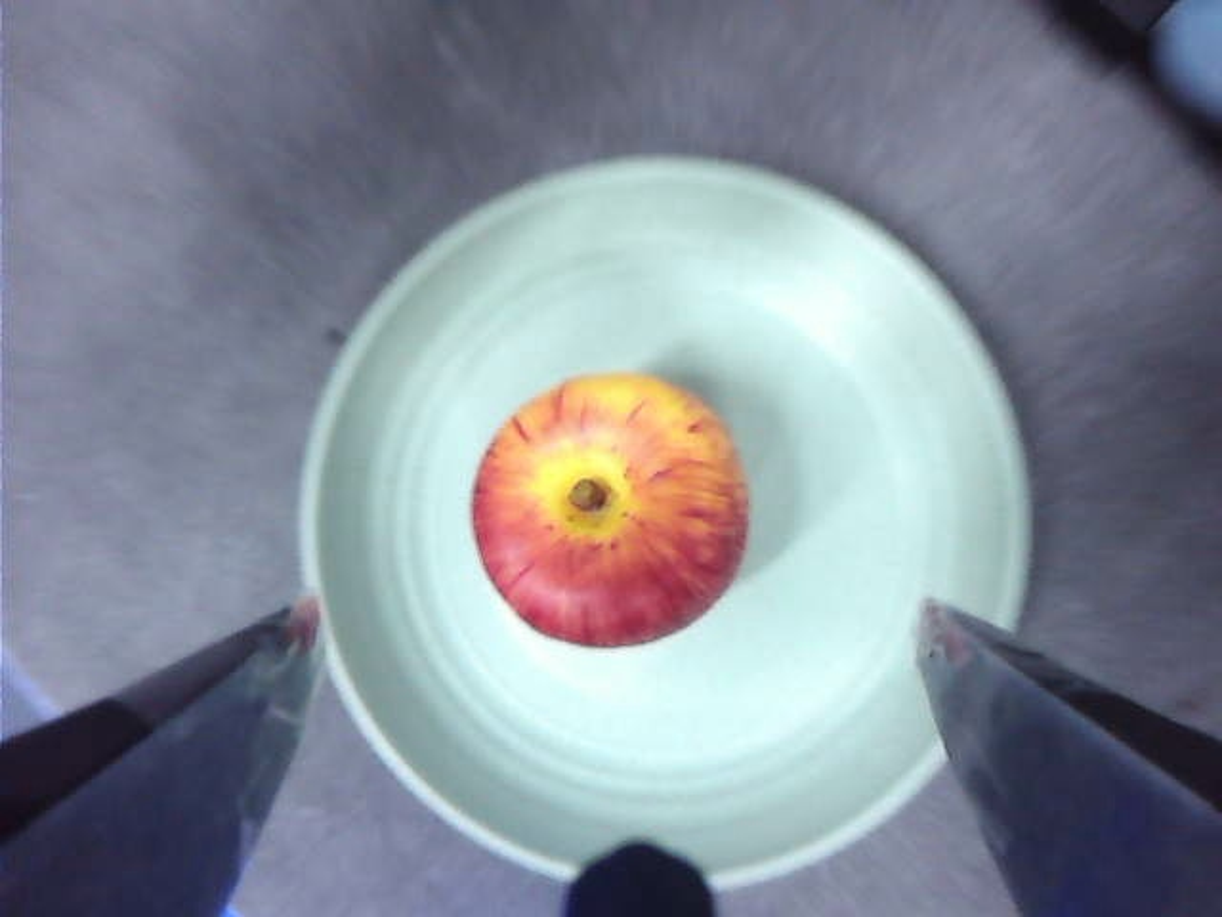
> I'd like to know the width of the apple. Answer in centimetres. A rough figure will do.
6 cm.
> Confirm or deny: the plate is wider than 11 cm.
Yes.
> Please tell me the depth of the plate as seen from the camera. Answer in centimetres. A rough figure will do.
26 cm.
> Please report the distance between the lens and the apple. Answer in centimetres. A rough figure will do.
19 cm.
